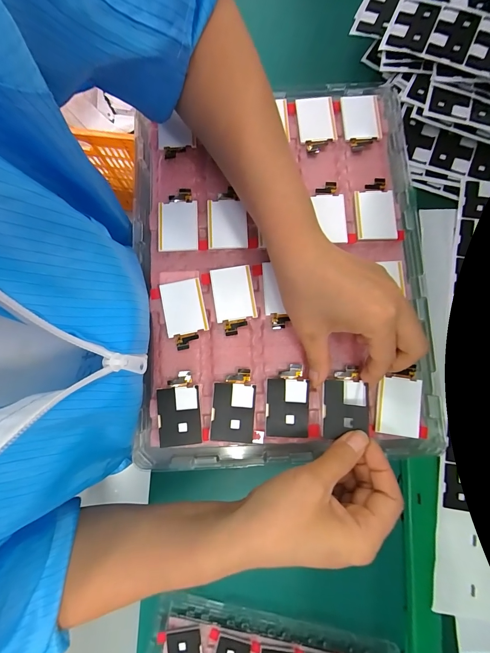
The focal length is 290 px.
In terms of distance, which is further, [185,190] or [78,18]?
[185,190]

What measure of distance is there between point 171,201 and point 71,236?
0.127 meters

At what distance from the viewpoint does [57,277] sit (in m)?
0.157

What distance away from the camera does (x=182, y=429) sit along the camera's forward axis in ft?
0.777

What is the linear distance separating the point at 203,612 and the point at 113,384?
301 mm

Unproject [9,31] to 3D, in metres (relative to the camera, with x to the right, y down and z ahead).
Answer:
(-0.090, -0.113, 0.112)

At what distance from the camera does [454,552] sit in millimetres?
305

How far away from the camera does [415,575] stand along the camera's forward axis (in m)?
0.311

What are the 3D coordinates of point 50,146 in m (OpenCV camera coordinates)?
(-0.104, -0.097, 0.157)

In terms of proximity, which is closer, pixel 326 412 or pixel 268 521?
pixel 268 521

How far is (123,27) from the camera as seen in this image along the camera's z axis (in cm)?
15.4

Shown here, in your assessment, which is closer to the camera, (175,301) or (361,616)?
(175,301)

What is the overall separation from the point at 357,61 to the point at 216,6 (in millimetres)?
338

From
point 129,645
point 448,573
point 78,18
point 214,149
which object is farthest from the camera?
point 129,645

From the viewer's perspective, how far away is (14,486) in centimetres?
16.6

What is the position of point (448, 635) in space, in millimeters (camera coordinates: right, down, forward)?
(206, 313, 295)

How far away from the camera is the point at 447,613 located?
0.296m

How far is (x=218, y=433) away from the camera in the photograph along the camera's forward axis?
237 millimetres

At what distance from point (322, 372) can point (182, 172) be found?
0.223 m

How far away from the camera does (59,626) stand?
8.52 inches

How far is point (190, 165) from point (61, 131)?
140mm

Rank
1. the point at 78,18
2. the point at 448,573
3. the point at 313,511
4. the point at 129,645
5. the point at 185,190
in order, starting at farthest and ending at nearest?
the point at 129,645 → the point at 448,573 → the point at 185,190 → the point at 313,511 → the point at 78,18

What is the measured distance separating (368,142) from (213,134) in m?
0.161
